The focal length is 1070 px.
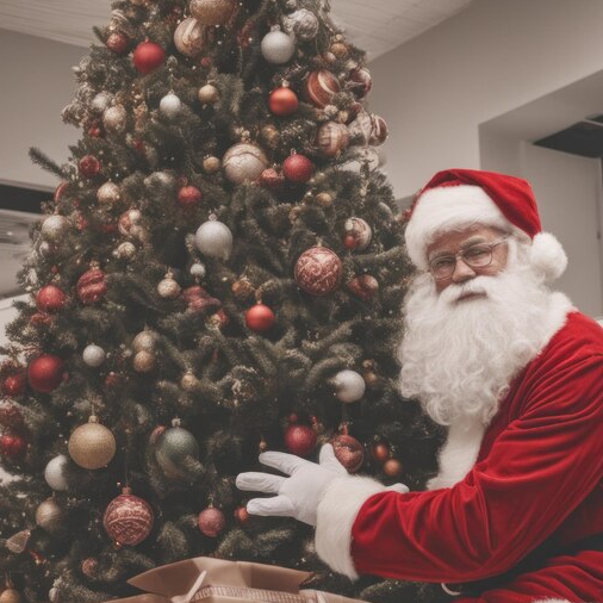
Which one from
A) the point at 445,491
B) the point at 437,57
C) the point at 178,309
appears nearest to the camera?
the point at 445,491

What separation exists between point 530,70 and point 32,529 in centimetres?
253

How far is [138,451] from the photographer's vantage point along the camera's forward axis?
2335 millimetres

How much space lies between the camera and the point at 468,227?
7.51ft

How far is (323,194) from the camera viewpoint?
2388mm

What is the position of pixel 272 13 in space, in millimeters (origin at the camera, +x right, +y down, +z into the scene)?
(-68, -673, 2496)

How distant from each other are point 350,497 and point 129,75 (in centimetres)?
124

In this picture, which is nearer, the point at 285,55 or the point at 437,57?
the point at 285,55

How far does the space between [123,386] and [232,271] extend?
351 millimetres

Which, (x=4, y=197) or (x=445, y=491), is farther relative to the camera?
(x=4, y=197)

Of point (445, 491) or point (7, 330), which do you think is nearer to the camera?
point (445, 491)

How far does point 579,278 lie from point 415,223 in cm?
211

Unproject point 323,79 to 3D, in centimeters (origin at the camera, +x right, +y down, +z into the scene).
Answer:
(5, -52, 249)

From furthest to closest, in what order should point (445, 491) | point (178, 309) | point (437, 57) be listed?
point (437, 57)
point (178, 309)
point (445, 491)

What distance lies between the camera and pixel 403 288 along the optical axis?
8.35ft

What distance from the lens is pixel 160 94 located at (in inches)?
97.2

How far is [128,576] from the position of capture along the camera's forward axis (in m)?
2.29

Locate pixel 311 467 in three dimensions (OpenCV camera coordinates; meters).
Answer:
(0.02, 0.33, 2.10)

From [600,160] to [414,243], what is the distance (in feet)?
7.93

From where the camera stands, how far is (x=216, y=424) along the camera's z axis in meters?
2.30

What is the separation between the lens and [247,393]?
7.28 feet

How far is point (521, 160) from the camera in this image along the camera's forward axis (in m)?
4.32

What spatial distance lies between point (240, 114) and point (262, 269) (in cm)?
38
